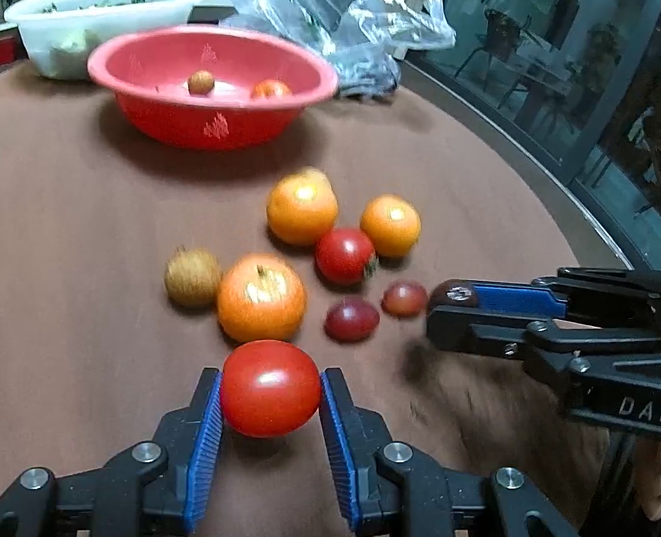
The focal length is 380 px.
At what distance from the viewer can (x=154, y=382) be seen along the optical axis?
14.1cm

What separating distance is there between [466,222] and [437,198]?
3.2 centimetres

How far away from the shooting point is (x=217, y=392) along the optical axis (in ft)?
0.338

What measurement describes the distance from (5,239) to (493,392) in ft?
0.959

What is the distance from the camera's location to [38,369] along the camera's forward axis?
12.4cm

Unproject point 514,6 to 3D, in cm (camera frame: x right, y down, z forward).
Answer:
(143.7, -190.4, 205.0)

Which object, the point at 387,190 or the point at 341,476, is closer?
the point at 341,476

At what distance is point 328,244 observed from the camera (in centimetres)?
19.7

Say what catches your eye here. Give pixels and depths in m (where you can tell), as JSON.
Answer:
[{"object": "gripped red tomato", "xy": [269, 387], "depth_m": 0.104}, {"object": "basin", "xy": [216, 94]}]

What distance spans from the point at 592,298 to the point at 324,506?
0.155m

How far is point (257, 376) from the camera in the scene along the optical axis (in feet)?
0.342

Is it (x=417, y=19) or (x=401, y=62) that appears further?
(x=401, y=62)

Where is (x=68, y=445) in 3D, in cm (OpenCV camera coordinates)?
(-10.0, 7.0, 11.0)

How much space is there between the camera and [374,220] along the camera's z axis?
0.219m

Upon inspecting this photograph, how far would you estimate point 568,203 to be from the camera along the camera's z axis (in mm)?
1784

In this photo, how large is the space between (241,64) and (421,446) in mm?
351

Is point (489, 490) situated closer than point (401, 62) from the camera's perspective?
Yes

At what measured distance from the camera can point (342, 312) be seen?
17.9 cm
